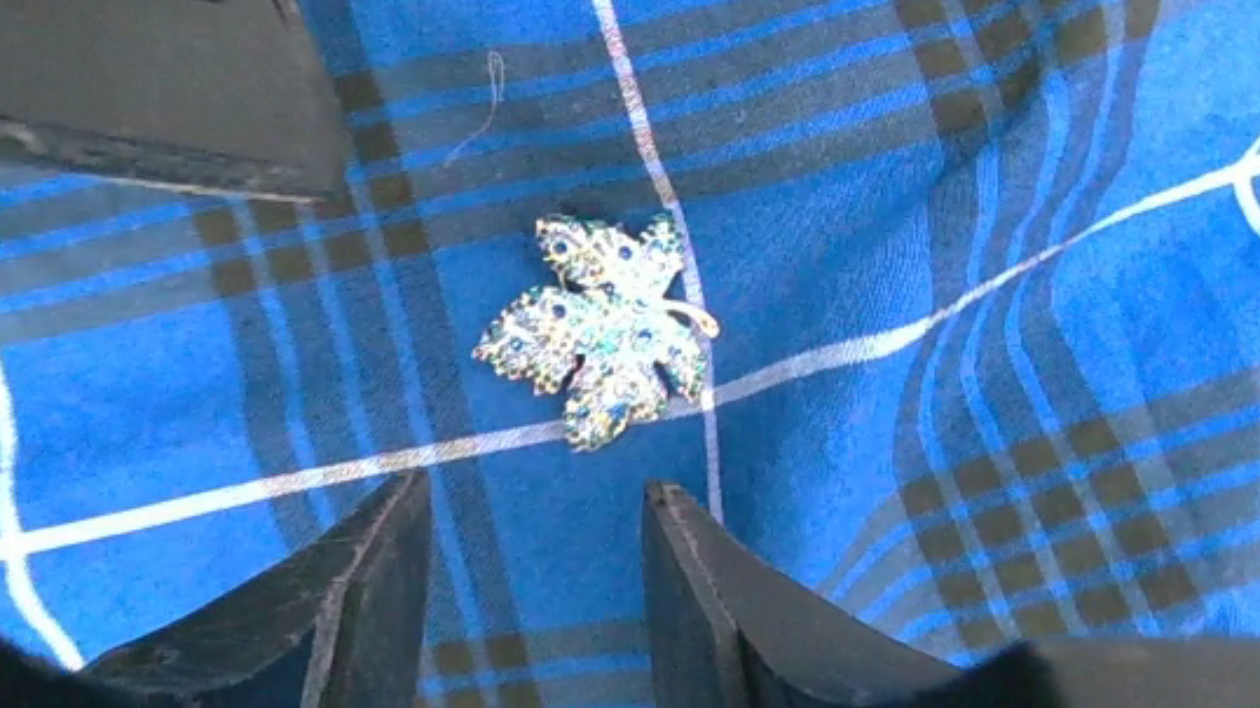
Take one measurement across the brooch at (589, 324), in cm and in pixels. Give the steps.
True span ≈ 3.9 cm
Endpoints: (539, 221), (638, 424)
Span in the image = √((638 − 539)² + (424 − 221)²) = 226 px
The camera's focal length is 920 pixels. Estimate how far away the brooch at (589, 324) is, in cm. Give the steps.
Depth = focal length × true span ÷ span in the image = 920 × 3.9 ÷ 226 = 15.9 cm
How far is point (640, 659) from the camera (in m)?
0.164
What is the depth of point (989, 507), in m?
0.163
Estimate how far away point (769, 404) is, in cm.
15.3
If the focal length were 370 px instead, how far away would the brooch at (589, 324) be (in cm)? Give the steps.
Depth = focal length × true span ÷ span in the image = 370 × 3.9 ÷ 226 = 6.4 cm
